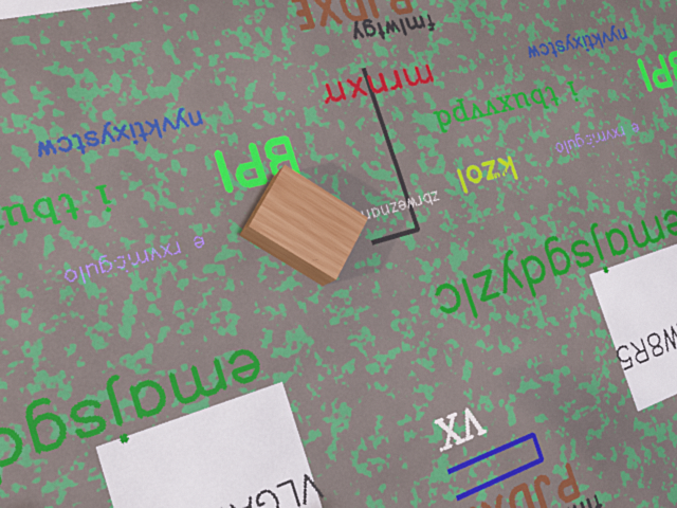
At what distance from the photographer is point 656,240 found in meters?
0.304

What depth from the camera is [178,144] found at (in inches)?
9.70

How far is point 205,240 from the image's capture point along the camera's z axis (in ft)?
0.799

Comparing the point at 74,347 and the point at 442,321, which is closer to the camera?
the point at 74,347

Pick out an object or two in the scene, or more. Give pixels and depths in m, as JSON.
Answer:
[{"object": "block", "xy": [304, 227], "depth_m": 0.242}]

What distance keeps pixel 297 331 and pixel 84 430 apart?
0.224ft

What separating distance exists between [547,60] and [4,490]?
0.770 ft

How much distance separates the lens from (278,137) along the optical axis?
10.18 inches

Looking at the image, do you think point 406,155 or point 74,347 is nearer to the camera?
point 74,347

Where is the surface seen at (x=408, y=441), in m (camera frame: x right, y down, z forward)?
(0.022, 0.060, 0.253)

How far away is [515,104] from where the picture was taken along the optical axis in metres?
0.294

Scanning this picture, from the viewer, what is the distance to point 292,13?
26.9 cm

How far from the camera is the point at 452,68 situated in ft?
0.941

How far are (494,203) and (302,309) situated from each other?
0.269ft

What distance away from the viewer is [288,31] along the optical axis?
0.267 m

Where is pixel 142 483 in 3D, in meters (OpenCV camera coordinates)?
(-0.055, 0.064, 0.224)

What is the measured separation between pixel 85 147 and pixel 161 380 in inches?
2.85
